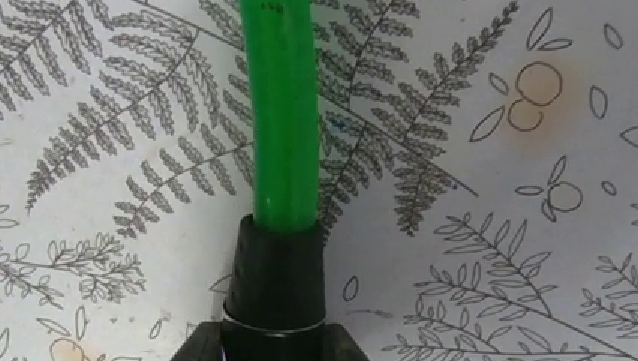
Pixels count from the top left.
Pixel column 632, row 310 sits 14 centimeters from the camera.
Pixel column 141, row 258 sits 15 centimeters from the camera.
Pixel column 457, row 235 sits 14 centimeters from the camera.
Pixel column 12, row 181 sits 14 centimeters from the camera.
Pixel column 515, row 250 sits 14 centimeters from the camera.
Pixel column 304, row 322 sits 13 centimeters from the camera.
